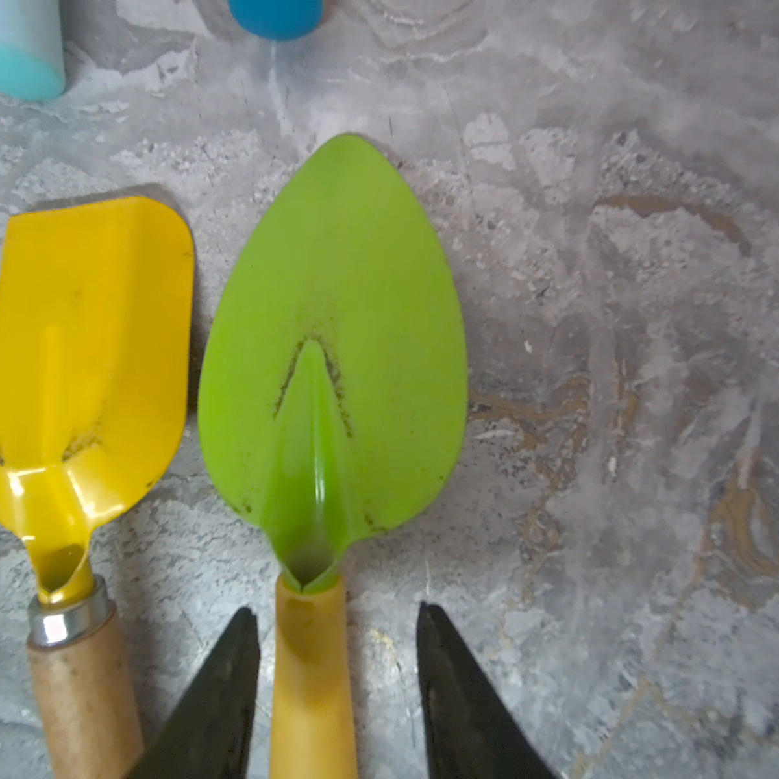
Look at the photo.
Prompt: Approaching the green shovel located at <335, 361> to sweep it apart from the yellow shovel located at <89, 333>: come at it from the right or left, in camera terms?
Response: Left.

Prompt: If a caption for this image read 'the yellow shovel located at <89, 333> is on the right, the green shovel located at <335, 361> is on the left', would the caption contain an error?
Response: Yes.

